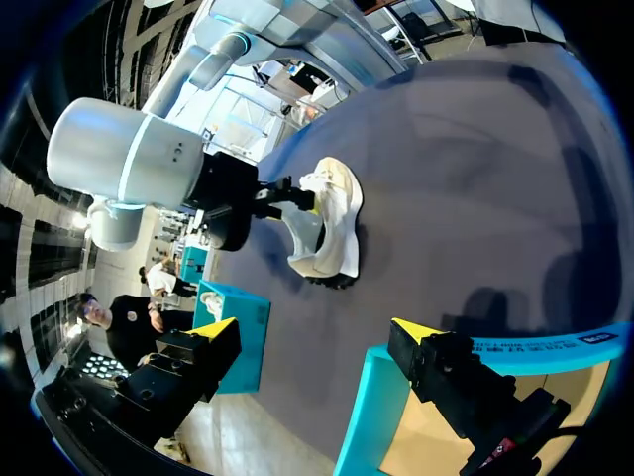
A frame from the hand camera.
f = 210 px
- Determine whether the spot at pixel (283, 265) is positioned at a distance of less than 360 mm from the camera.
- no
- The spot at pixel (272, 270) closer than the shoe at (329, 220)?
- no
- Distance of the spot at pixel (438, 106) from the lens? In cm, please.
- 31.4 cm
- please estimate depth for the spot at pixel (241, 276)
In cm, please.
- 77.2 cm
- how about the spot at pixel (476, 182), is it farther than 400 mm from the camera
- no
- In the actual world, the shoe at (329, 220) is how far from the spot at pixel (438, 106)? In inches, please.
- 13.6 in
